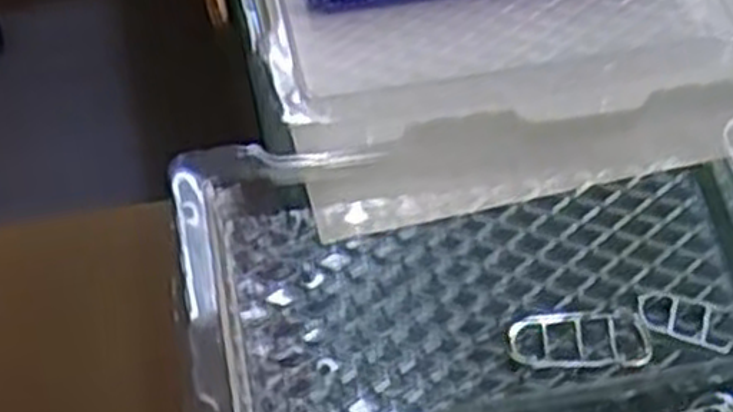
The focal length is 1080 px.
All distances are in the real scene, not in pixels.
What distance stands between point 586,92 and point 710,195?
6.6cm

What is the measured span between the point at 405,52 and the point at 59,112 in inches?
18.91

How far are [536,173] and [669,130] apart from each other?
0.190 feet

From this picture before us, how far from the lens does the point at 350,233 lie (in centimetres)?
42.6

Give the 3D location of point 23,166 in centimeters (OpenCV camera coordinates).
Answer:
(-26.9, -3.1, 86.2)

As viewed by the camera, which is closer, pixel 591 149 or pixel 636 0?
pixel 591 149

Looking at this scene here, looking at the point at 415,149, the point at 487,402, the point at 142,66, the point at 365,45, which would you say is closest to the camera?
the point at 487,402

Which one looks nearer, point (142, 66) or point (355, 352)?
point (355, 352)

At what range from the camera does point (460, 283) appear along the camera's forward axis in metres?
0.41

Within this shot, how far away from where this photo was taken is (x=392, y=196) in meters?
0.43

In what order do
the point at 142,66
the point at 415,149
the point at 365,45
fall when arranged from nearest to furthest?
the point at 415,149 < the point at 365,45 < the point at 142,66

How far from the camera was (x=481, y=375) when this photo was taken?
1.287 feet

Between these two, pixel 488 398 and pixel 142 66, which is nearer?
pixel 488 398

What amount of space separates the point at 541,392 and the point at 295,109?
0.14 metres

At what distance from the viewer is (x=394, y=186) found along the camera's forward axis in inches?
16.78

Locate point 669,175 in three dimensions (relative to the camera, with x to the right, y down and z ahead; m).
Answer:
(0.126, -0.013, 0.443)

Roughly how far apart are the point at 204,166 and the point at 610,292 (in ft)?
0.53

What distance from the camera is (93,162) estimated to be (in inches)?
34.36

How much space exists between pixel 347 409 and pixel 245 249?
7.4cm

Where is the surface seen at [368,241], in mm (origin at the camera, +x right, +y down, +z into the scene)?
(1, 14, 423)

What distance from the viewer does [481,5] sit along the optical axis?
48.4 centimetres

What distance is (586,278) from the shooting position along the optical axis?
41.5cm

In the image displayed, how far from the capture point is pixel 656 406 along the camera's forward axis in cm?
37.9
